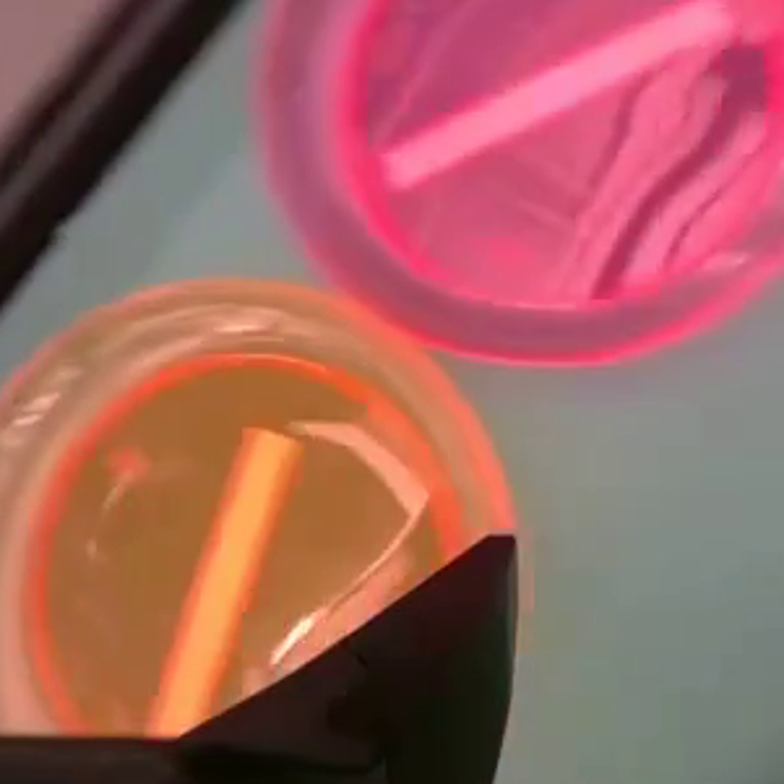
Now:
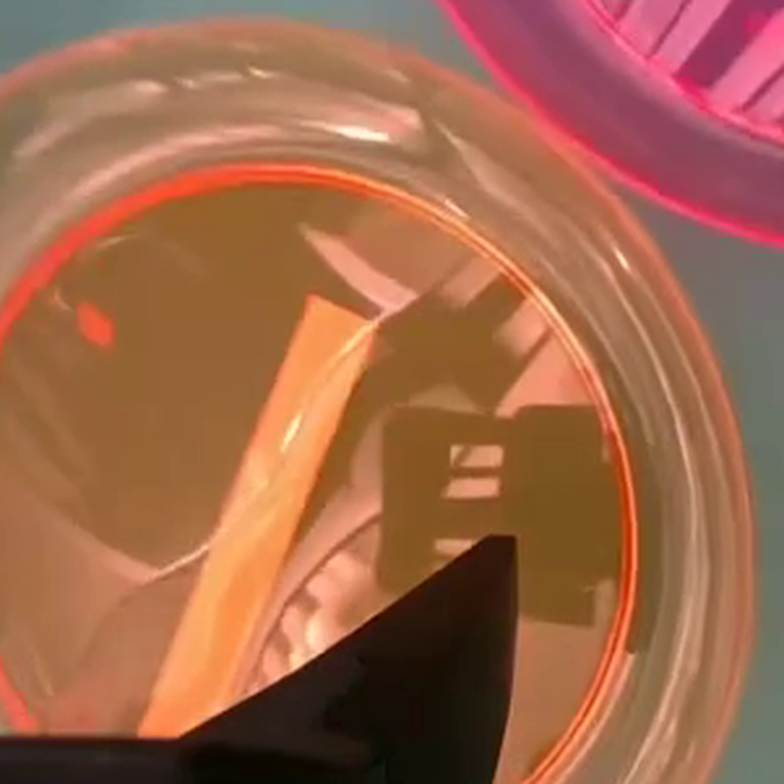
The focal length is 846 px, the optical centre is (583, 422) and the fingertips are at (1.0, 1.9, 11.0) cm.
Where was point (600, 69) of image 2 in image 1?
[404, 284]
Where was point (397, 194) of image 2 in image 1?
[303, 364]
